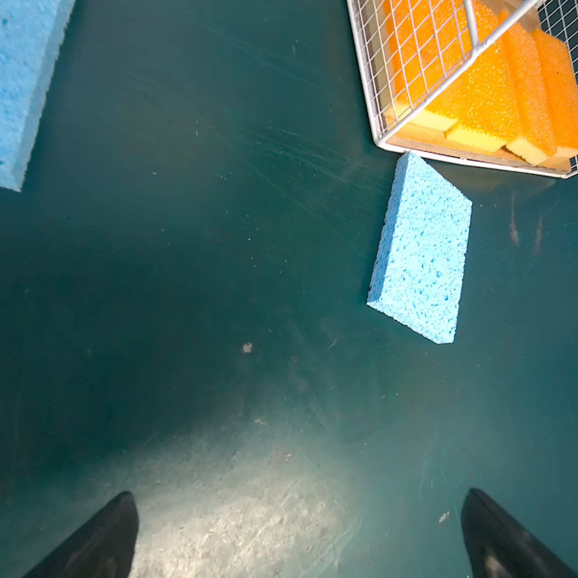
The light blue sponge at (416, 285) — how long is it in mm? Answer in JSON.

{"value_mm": 118}

